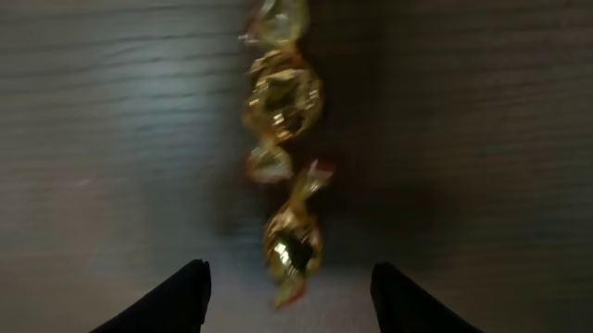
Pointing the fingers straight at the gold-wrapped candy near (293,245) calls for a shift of 0.1 cm left and 0.5 cm up.
